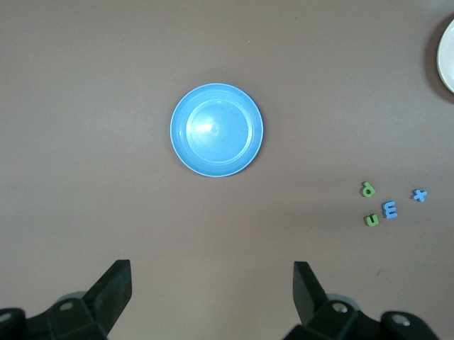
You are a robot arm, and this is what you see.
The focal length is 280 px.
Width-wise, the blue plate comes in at 19.9 cm.
